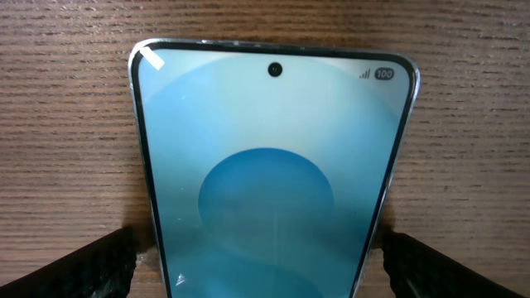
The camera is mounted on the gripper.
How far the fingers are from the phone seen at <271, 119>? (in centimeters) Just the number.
4.8
